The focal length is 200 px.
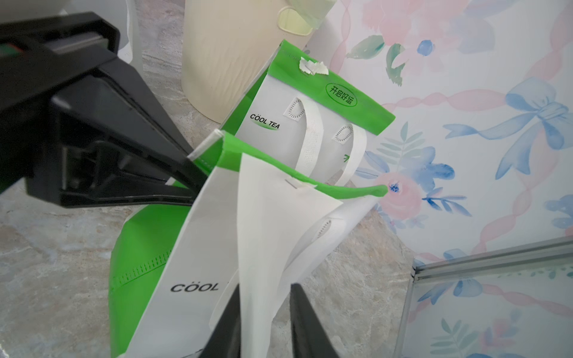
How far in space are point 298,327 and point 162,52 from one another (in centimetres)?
63.3

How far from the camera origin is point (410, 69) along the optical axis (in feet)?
1.55

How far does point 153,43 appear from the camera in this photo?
0.51 meters

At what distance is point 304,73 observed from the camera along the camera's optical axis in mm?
217

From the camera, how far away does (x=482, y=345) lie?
387mm

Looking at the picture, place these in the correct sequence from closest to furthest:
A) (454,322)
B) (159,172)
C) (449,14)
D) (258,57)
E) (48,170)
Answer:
(48,170) → (159,172) → (258,57) → (449,14) → (454,322)

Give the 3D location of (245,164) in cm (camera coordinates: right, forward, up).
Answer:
(-1.2, 8.6, 0.6)

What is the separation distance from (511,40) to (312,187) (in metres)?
0.55

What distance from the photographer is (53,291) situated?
24.4 cm

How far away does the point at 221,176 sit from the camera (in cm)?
9.0

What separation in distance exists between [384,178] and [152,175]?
0.64 m

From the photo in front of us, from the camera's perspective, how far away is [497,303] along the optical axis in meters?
0.42

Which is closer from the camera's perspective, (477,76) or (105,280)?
(105,280)

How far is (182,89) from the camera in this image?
485 mm

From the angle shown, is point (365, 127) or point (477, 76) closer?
point (365, 127)

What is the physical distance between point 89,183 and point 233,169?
0.08 m

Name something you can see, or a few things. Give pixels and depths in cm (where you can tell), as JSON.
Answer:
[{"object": "torn white scrap", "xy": [313, 67], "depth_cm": 21.4}, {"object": "white takeout receipt", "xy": [266, 223]}]

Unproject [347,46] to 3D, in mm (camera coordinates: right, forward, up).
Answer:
(197, 532, 330)
